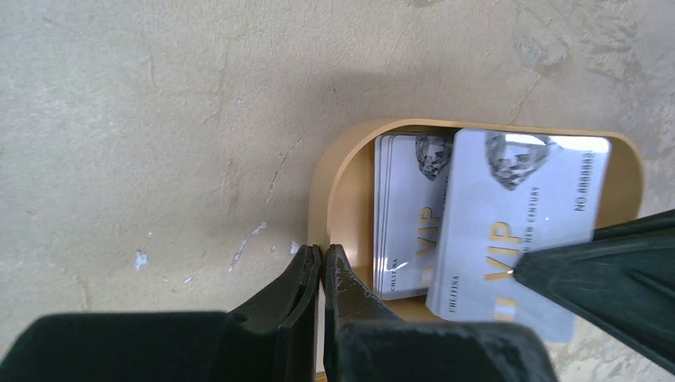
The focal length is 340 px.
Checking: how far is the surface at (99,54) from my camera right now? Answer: roughly 0.131 m
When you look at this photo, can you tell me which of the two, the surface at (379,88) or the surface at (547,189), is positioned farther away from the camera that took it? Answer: the surface at (379,88)
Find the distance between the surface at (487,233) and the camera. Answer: roughly 0.145 m
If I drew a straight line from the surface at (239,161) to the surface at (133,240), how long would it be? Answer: roughly 0.058 m
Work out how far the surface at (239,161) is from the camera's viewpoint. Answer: roughly 0.159 m
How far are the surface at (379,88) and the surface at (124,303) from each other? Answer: roughly 0.159 m
